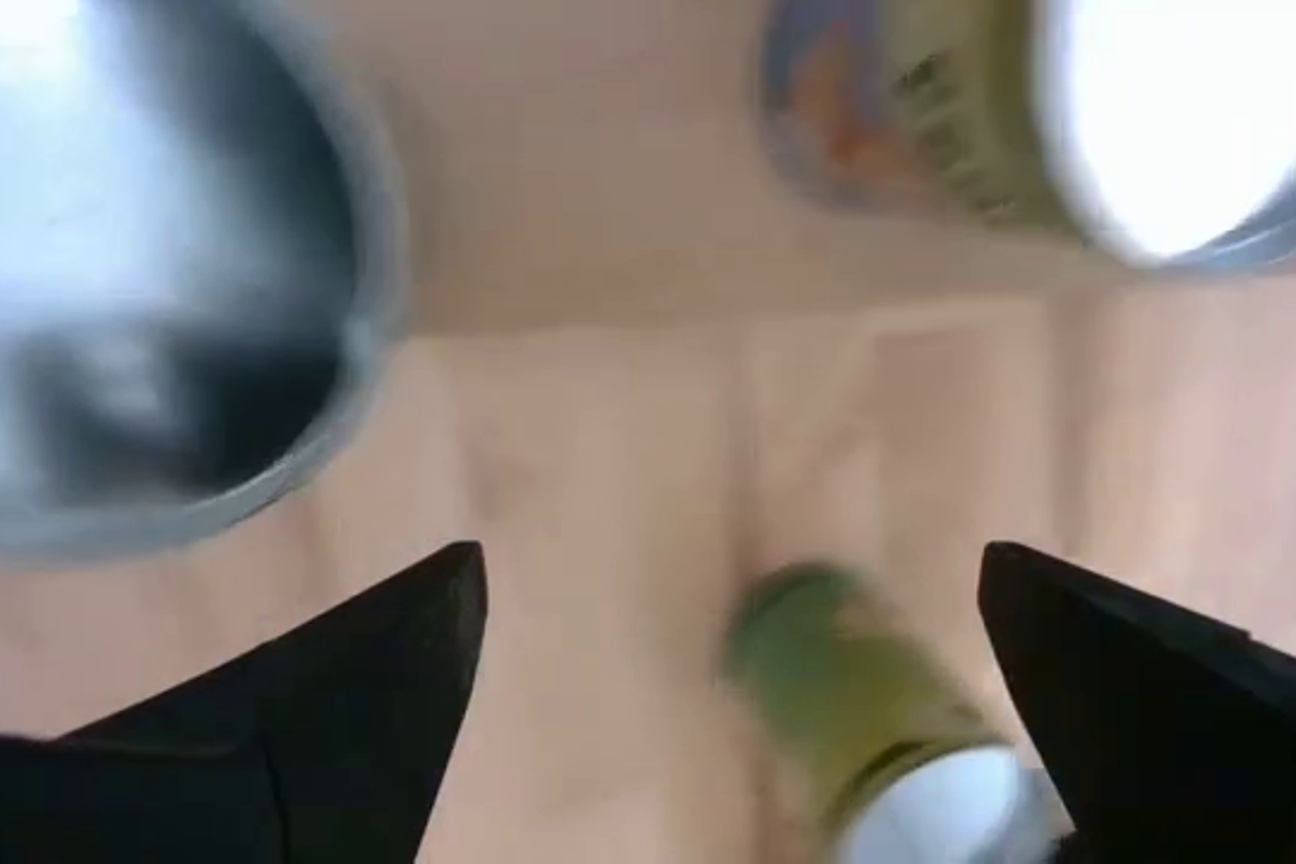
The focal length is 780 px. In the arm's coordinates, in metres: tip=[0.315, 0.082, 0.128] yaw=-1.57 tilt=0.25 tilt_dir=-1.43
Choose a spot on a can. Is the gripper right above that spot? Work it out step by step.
Can: at (908, 783)
Spot straight below the gripper: (596, 353)
Offset right in the picture ≈ 0.067 m
Offset up in the picture ≈ -0.101 m
Picture right, in the arm's axes = (cos(yaw), sin(yaw)) = (cos(-1.57), sin(-1.57)) = (0.001, -1.000)
Picture up, in the arm's axes = (-sin(yaw), cos(yaw)) = (1.000, 0.001)
Move = offset right · picture right + offset up · picture up = 0.067 · (0.001, -1.000) + (-0.101) · (1.000, 0.001) = (-0.101, -0.067) m
New position = tip + move = (0.315, 0.082) + (-0.101, -0.067) = (0.214, 0.015) m
Length of the move = √((-0.101)² + (-0.067)²) = 0.121 m
Lined up (within 0.02 m)? 0.121 ≥ 0.02, so no
